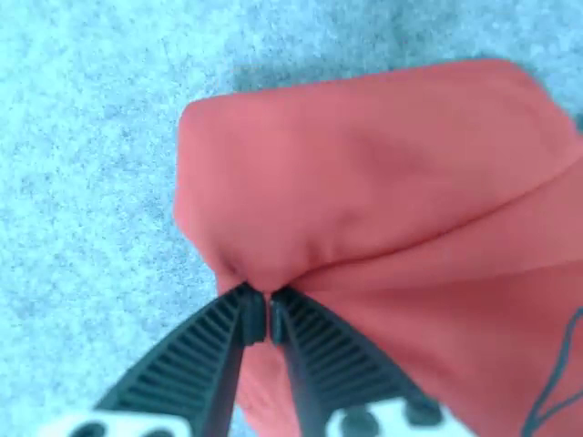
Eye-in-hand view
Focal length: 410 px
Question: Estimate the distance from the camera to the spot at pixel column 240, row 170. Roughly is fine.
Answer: 6 inches

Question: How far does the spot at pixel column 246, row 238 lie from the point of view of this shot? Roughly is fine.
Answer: 5 inches

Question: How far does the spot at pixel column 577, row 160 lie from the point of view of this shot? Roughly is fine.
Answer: 5 inches

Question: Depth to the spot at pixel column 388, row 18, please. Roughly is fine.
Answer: 6 inches

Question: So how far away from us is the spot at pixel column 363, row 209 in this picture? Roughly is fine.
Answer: 5 inches

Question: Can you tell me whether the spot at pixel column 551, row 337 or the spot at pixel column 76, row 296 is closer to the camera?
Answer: the spot at pixel column 551, row 337

